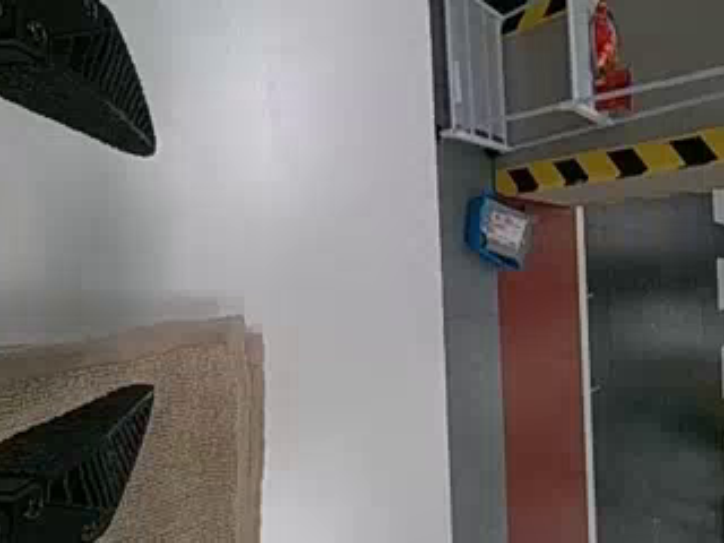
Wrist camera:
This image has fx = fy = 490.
Is the distance from the camera to pixel [720, 329] smaller than the distance from the camera to pixel [550, 358]?
a) No
b) Yes
a) No

Is the distance from the camera to pixel [582, 498] smaller than the distance from the camera to pixel [566, 136]?
a) Yes
b) No
b) No

Is the distance from the camera to pixel [164, 519] smaller than the distance from the camera to pixel [532, 261]?
a) No
b) Yes
b) Yes

What's the depth to pixel [283, 261]?
a) 0.14 m
b) 0.28 m
b) 0.28 m

If I drew a straight line from pixel [532, 261] to pixel [164, 519], how long would it be?
a) 3.59 m
b) 2.23 m
b) 2.23 m

